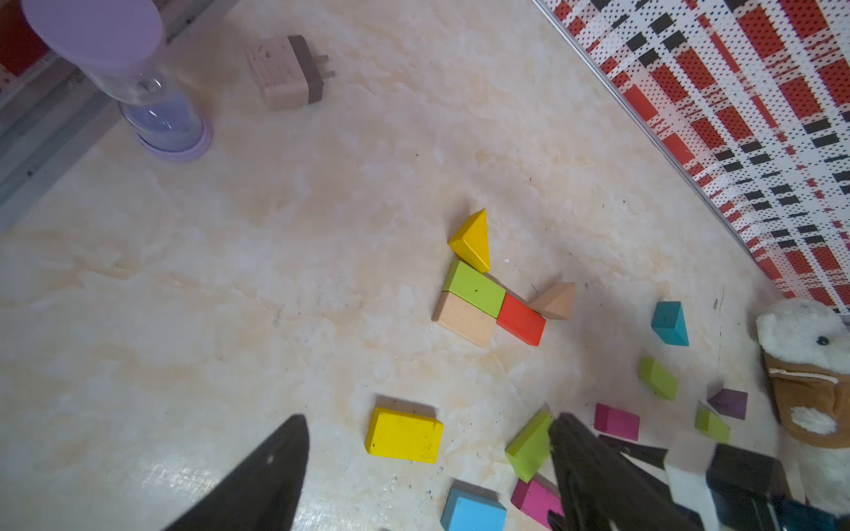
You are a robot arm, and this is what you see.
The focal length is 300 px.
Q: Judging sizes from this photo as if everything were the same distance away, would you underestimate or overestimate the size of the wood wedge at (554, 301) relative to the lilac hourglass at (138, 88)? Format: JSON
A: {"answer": "underestimate"}
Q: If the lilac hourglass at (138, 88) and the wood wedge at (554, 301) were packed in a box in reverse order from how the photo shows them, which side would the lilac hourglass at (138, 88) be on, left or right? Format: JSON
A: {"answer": "right"}
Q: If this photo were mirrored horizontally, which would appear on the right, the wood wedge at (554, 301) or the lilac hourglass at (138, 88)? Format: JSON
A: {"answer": "the lilac hourglass"}
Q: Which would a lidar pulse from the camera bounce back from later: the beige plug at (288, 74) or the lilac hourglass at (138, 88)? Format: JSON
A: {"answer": "the beige plug"}
